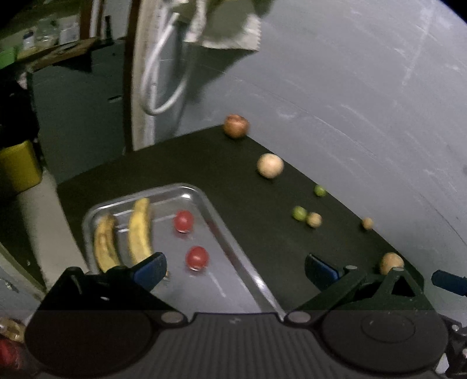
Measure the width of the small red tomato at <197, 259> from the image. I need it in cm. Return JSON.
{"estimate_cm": 3.0}

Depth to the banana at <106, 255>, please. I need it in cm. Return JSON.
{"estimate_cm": 22.7}

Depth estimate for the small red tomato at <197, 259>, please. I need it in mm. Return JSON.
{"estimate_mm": 264}

